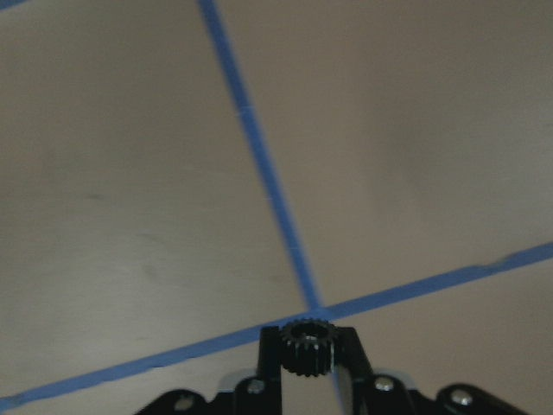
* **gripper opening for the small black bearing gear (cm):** 1.9
